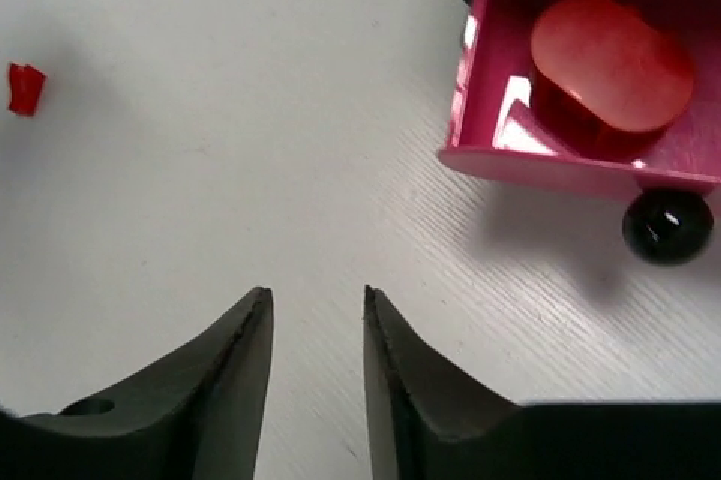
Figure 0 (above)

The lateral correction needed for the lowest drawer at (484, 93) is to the right.
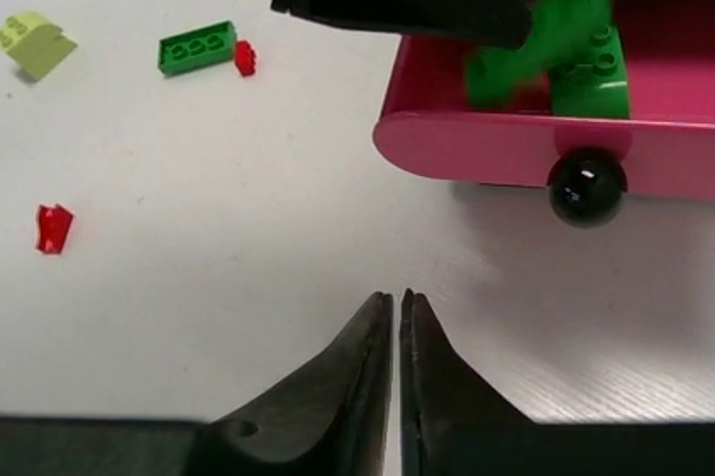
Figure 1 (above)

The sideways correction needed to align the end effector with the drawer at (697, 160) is 11 centimetres to the right.
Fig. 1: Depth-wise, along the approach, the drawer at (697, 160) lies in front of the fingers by 9 centimetres.
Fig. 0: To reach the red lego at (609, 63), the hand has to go right.
